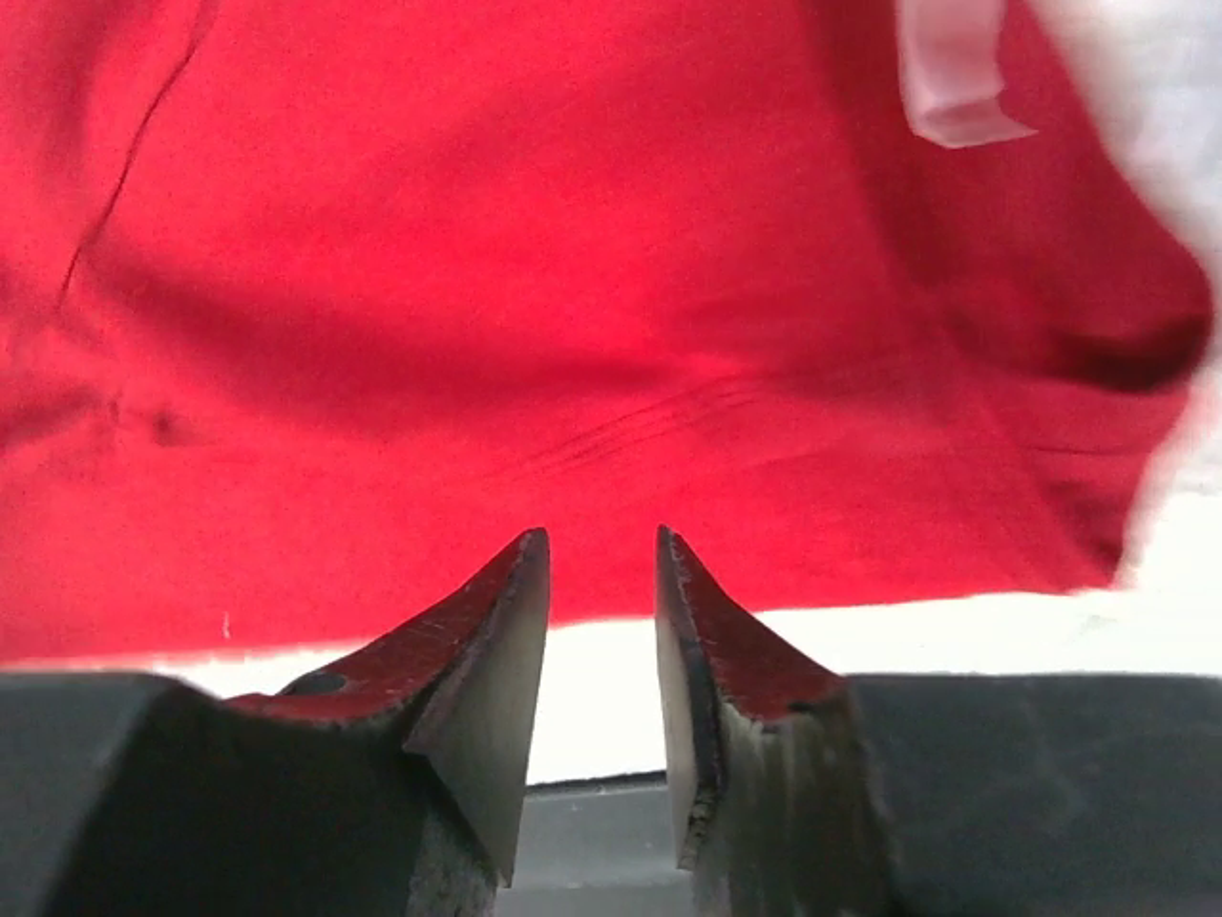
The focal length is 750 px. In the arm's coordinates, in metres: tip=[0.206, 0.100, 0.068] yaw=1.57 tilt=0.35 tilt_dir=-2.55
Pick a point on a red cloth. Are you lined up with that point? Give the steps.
Red cloth: at (384, 285)
Spot straight below the gripper: (650, 410)
Error right in the image ≈ -0.068 m
Error up in the image ≈ 0.029 m
Image right, in the arm's axes = (cos(yaw), sin(yaw)) = (cos(1.57), sin(1.57)) = (0.001, 1.000)
Image up, in the arm's axes = (-sin(yaw), cos(yaw)) = (-1.000, 0.001)
Move = error right × image right + error up × image up = -0.068 × (0.001, 1.000) + 0.029 × (-1.000, 0.001) = (-0.029, -0.068) m
Goal = tip + move = (0.206, 0.100) + (-0.029, -0.068) = (0.177, 0.032) m
Length of the move = √((-0.029)² + (-0.068)²) = 0.074 m
Lined up (within 0.02 m)? 0.074 ≥ 0.02, so no
